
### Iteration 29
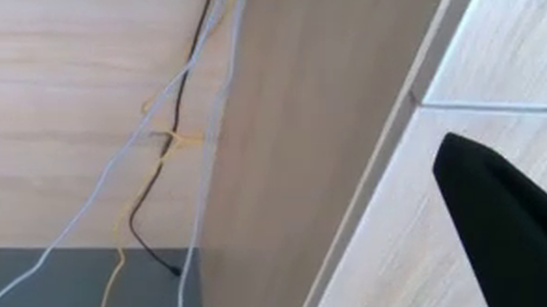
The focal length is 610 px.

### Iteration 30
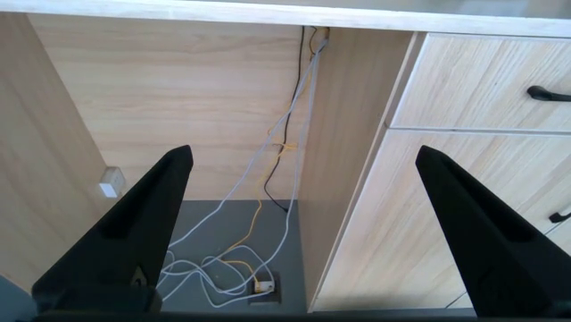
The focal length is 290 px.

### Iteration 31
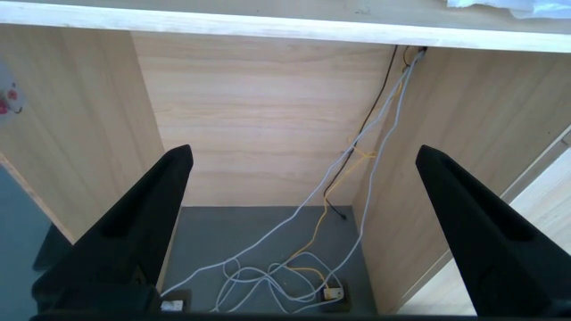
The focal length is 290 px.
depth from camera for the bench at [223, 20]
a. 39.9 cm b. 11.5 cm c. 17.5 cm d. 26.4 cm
d

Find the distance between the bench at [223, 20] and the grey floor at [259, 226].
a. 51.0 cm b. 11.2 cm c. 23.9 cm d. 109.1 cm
d

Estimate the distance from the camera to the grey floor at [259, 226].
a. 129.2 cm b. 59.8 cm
a

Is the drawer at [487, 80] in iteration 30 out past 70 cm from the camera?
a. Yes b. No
b

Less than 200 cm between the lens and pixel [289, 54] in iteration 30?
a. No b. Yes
b

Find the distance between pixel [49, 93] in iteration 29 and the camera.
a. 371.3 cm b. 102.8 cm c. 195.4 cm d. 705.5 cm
b

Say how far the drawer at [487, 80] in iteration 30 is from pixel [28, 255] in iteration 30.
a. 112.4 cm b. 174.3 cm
a

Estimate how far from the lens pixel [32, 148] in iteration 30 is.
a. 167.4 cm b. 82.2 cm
b

